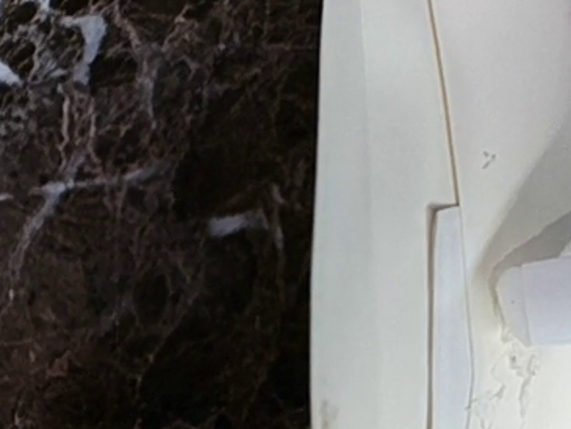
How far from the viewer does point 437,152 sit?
11.2 centimetres

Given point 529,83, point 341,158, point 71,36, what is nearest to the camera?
point 71,36

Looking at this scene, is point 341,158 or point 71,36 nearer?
point 71,36

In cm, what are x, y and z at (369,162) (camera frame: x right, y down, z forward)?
(1.7, -1.0, 10.5)

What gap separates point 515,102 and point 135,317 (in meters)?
0.100

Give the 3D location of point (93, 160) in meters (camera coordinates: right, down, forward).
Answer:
(-0.032, -0.009, 0.084)

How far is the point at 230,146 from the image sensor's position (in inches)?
3.71

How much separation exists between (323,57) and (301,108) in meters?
0.011

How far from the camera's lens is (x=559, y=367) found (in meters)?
0.139

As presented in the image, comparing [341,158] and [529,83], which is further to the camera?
[529,83]

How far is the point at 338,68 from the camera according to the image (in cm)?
10.1

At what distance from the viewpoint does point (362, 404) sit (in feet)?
0.358

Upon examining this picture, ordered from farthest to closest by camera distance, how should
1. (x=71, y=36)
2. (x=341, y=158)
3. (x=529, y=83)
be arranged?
(x=529, y=83)
(x=341, y=158)
(x=71, y=36)

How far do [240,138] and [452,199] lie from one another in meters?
0.051

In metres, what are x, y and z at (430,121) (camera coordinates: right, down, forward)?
(0.031, -0.020, 0.111)

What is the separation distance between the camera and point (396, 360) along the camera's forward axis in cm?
11.2

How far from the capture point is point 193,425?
0.095 meters

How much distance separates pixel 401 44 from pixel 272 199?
0.043m

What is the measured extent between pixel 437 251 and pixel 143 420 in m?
0.070

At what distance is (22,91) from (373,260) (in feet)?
0.239

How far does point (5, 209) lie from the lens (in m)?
0.079

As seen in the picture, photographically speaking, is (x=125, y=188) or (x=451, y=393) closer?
(x=125, y=188)

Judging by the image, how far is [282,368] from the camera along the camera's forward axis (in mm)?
102
